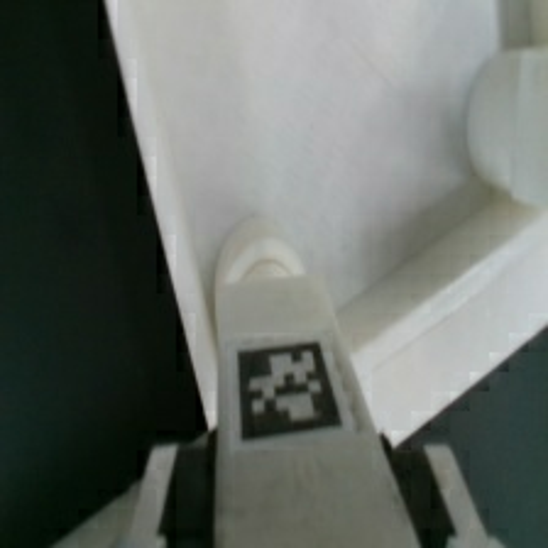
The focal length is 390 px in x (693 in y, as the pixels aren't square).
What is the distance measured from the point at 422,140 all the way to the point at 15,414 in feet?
0.563

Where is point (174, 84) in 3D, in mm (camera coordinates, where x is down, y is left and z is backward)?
(-38, 37, -140)

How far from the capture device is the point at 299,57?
148 mm

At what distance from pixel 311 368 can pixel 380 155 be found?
0.096 meters

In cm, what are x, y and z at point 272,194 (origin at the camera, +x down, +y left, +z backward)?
(-1.7, 0.2, -15.3)

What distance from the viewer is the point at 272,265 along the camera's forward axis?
131mm

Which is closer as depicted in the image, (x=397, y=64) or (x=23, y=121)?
(x=23, y=121)

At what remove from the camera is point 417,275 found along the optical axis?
15.8cm

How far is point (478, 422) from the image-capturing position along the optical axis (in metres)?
0.194

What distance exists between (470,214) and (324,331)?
0.116 m

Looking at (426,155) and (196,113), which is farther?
(426,155)

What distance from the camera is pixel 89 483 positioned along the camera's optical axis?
0.154m

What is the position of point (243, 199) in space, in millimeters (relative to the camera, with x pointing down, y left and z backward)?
(-15, 13, -151)

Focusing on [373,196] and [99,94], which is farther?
[373,196]

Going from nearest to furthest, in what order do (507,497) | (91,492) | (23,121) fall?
(23,121)
(91,492)
(507,497)

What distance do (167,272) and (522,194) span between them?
135 mm

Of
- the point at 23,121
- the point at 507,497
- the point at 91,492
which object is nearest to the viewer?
the point at 23,121

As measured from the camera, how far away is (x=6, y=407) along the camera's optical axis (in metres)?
0.144

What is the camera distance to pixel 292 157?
153 mm

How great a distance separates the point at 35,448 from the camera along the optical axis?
5.84 inches

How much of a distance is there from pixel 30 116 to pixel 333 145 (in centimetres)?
11.0

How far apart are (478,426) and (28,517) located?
0.666ft

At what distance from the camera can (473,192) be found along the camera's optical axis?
6.74 inches
